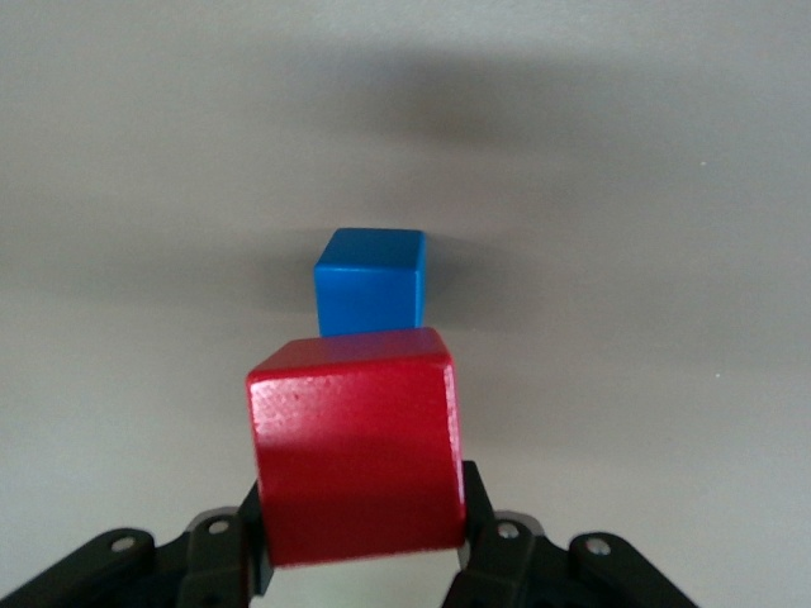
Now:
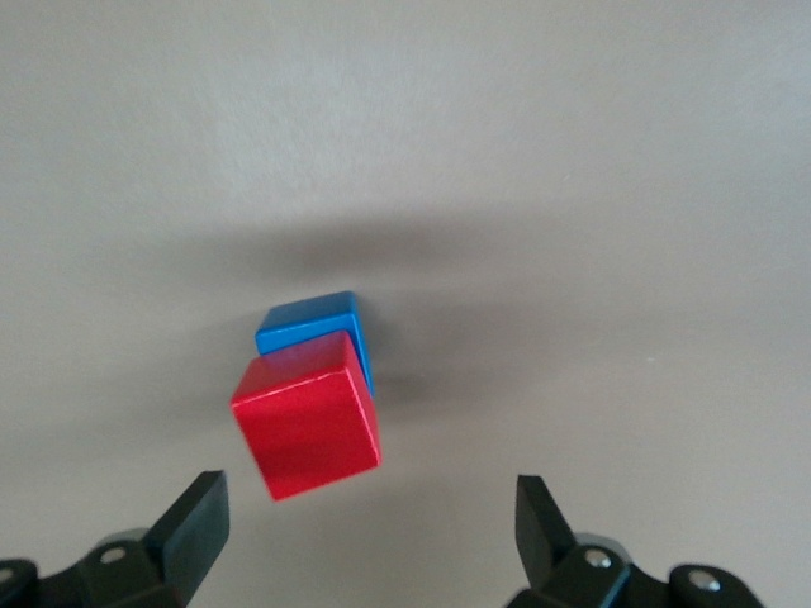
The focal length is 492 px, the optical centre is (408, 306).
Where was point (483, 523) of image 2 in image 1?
[495, 469]
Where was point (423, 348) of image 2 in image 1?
[483, 304]
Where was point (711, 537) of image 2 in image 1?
[711, 536]
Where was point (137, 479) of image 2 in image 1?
[187, 354]
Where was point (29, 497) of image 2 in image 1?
[95, 345]
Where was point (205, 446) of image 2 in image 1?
[252, 341]
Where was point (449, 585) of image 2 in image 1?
hidden
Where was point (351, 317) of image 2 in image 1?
[416, 275]
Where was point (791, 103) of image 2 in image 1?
out of view
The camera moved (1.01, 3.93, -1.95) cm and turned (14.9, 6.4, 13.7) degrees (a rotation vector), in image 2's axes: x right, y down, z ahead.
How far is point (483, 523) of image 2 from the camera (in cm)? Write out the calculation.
Match in image 1: (495, 469)
Lens distortion: small
With the camera's turn undone = (495, 469) rotated by (-14.9, -6.4, -13.7) degrees = (503, 599)
Disparity in y = 599 - 523 = 76 px
Pixels from centre = 599 - 306 = 293 px
Depth = (focal length * move down - pixels from centre * move ahead) / disparity = (492 * 3.93 - 293 * (-1.95)) / 76 = (1933.56 - (-571.35)) / 76 = 2504.91 / 76 = 33.0 cm
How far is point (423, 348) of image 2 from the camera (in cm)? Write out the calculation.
Match in image 1: (483, 304)
Lens distortion: small
With the camera's turn undone = (483, 304) rotated by (-14.9, -6.4, -13.7) degrees = (442, 421)
Disparity in y = 421 - 348 = 73 px
Pixels from centre = 421 - 306 = 115 px
Depth = (focal length * move down - pixels from centre * move ahead) / disparity = (492 * 3.93 - 115 * (-1.95)) / 73 = (1933.56 - (-224.25)) / 73 = 2157.81 / 73 = 29.6 cm
